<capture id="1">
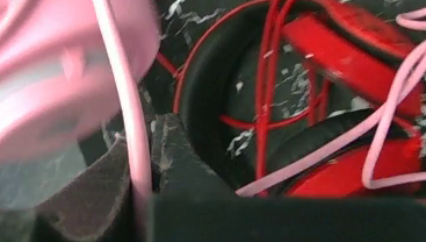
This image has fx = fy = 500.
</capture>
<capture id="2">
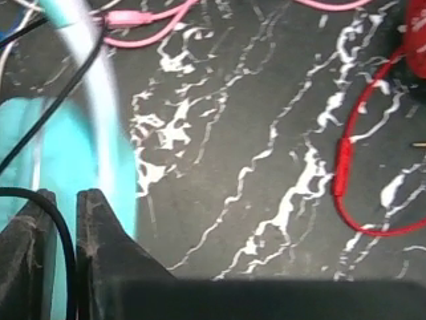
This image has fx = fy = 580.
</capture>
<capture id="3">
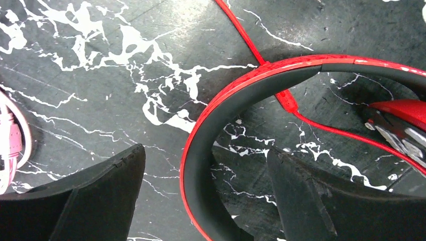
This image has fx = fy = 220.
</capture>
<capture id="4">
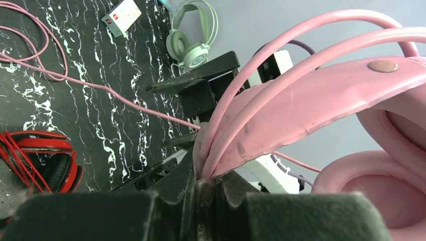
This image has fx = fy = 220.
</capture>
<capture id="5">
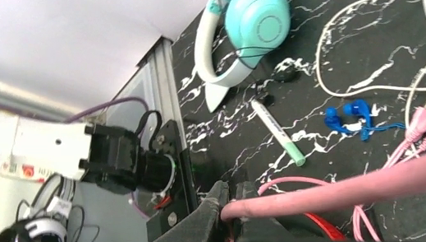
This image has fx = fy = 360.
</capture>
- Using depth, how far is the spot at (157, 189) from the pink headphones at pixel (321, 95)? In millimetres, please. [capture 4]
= 79
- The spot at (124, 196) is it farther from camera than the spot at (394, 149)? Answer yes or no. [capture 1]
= No
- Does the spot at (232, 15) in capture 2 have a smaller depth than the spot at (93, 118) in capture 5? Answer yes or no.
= Yes
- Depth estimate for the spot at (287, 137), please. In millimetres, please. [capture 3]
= 173
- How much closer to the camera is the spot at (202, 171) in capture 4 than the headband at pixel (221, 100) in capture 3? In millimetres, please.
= 26
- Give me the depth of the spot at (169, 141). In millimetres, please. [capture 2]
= 426
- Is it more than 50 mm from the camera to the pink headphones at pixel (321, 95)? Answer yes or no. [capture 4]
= Yes
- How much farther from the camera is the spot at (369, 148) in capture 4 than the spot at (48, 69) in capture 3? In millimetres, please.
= 520
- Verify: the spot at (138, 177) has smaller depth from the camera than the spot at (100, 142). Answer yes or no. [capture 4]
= No
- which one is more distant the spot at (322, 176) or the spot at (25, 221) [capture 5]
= spot at (25, 221)
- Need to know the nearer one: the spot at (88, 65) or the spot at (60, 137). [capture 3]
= spot at (88, 65)
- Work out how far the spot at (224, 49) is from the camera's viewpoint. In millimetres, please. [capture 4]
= 802
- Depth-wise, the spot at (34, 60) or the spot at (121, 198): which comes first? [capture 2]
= spot at (121, 198)
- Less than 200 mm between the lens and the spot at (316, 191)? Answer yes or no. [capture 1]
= No
